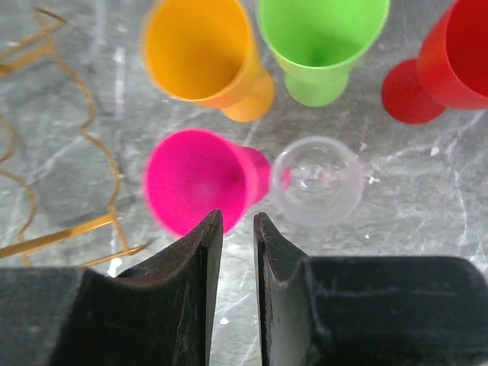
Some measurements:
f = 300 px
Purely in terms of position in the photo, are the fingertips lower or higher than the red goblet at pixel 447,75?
lower

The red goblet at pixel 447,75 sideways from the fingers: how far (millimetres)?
right by 133 mm

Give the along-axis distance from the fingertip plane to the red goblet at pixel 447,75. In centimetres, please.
9.5 cm

